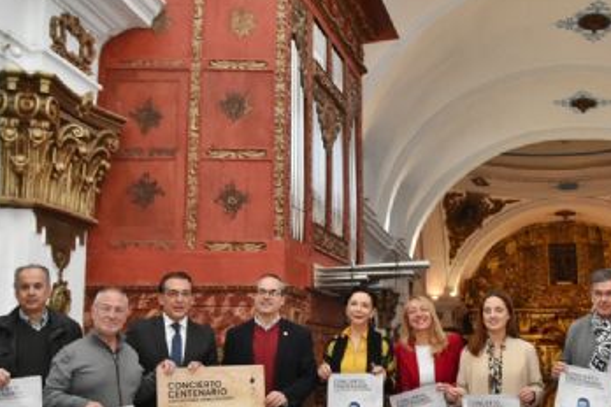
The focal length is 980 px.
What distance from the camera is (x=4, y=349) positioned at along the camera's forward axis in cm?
459

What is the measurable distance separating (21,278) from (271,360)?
4.22 feet

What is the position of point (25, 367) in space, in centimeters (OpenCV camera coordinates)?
(-130, 76, 464)

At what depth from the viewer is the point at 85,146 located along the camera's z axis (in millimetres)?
6984

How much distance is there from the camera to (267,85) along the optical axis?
7.53m

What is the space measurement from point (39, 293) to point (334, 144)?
15.6 ft

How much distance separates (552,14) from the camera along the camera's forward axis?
14945mm

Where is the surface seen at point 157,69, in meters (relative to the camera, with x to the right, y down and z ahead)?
(-1.15, -1.04, 7.74)

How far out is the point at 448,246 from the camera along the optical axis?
1009 inches

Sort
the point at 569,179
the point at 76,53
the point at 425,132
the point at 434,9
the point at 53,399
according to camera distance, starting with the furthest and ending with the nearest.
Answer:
the point at 569,179, the point at 425,132, the point at 434,9, the point at 76,53, the point at 53,399

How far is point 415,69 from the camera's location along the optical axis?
14.8 m

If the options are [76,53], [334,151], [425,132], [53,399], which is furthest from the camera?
[425,132]

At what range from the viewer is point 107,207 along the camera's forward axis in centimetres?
754

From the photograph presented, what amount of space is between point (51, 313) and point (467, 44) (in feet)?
38.0

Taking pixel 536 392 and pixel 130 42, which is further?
pixel 130 42

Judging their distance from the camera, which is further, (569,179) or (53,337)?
(569,179)

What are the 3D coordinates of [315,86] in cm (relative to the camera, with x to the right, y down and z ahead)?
(9, -99, 834)

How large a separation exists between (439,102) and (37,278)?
42.3 feet

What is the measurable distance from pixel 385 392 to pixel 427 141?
13183 mm

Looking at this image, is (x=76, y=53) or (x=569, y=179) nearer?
(x=76, y=53)

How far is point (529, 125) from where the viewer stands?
772 inches

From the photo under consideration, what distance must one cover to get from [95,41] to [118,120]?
66 cm

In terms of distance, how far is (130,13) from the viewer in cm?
745
